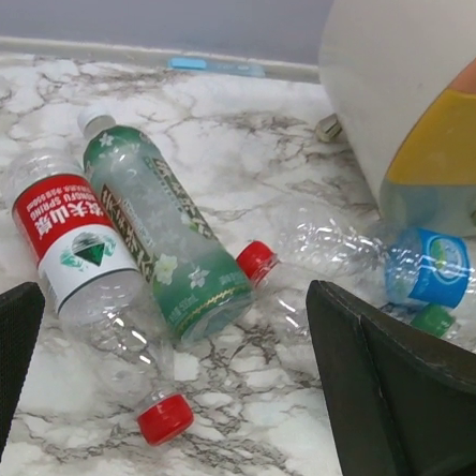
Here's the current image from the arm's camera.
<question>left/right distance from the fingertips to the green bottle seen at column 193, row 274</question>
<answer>Right: 0.006 m</answer>
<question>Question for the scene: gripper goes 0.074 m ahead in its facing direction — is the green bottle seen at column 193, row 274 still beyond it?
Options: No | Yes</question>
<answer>Yes</answer>
